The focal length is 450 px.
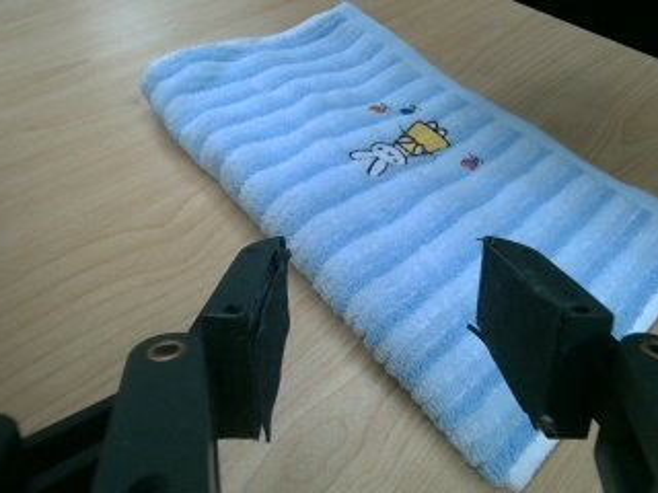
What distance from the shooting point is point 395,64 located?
269mm

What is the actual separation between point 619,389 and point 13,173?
0.262 metres

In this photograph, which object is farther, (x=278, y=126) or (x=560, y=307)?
(x=278, y=126)

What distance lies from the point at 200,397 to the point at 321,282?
0.381 ft

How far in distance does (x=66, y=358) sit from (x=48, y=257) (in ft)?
0.168

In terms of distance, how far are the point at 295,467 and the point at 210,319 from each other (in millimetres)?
92

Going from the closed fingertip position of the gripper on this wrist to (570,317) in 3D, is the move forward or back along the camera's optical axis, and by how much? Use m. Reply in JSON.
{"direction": "back", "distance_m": 0.044}

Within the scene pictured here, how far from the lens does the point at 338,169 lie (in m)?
0.204

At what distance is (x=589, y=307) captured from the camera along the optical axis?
0.071m

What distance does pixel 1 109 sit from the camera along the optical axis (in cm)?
25.5

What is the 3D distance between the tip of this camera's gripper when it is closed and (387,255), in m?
0.065

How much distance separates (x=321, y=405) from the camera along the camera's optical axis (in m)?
0.155

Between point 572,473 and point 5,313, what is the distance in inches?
8.36

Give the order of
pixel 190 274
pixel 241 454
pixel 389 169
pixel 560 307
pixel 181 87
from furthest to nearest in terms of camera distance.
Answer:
pixel 181 87
pixel 389 169
pixel 190 274
pixel 241 454
pixel 560 307

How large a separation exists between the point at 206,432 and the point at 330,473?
0.339 ft

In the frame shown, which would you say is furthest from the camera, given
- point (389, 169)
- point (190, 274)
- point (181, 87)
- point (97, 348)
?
point (181, 87)

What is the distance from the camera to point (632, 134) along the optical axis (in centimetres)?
25.9

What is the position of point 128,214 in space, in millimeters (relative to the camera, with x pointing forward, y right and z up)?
(208, -93, 15)

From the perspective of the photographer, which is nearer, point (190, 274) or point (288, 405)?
point (288, 405)

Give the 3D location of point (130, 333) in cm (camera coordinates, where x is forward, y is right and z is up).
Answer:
(17.0, -7.5, -3.3)

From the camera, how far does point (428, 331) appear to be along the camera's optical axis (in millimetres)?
159

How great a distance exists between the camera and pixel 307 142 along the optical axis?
215 mm

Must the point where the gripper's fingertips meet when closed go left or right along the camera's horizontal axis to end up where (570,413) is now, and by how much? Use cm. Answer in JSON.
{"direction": "right", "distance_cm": 2.9}

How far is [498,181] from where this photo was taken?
0.212m

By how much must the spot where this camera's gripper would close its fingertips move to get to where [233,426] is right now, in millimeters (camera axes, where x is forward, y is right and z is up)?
(-37, -28, -23)

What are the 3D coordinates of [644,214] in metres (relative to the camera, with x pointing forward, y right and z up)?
(0.199, 0.144, 0.015)
